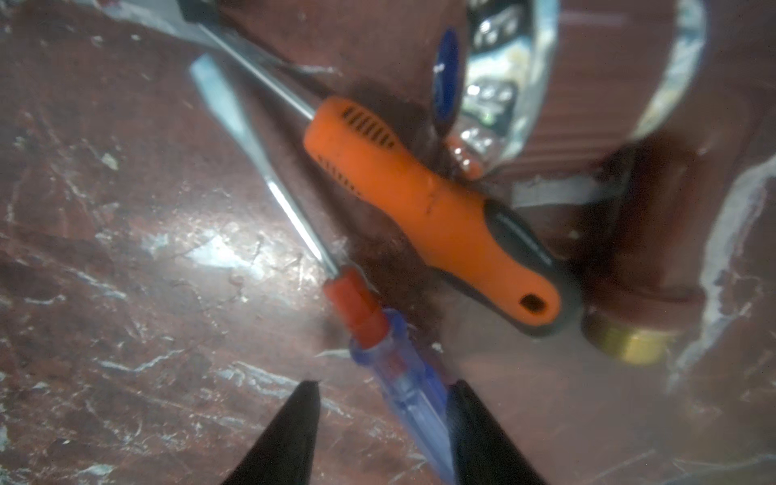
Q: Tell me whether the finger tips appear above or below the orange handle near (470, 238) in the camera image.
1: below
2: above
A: 1: below
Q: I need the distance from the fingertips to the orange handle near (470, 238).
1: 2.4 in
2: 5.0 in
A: 1: 2.4 in
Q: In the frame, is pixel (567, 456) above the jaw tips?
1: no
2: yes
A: 1: no
